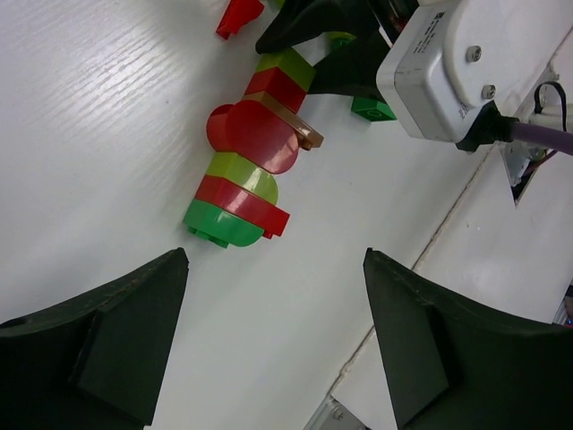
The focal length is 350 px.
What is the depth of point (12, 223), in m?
0.20
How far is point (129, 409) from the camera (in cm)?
9.8
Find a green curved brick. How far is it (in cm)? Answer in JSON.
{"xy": [206, 219], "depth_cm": 23.2}
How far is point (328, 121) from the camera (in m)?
0.32
